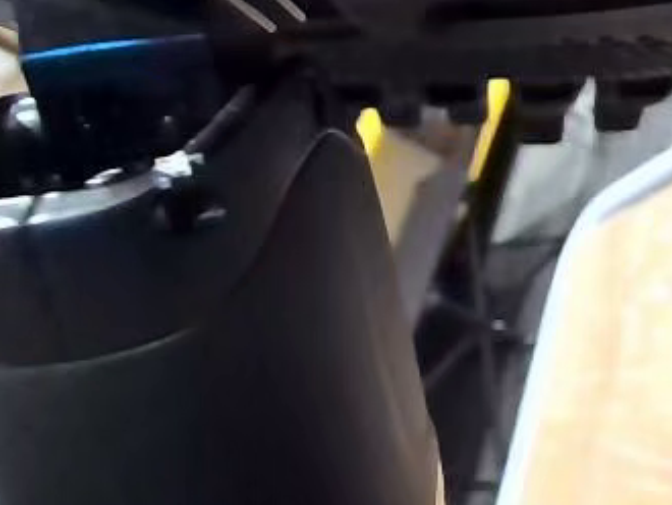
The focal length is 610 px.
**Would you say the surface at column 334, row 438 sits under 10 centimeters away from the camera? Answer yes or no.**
Yes

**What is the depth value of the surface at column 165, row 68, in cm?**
Roughly 6 centimeters

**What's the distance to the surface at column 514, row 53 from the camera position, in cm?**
Roughly 7 centimeters

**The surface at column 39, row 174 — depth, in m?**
Roughly 0.07 meters

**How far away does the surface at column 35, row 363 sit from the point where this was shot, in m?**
Roughly 0.06 meters

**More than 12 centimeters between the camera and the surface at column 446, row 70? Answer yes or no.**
No

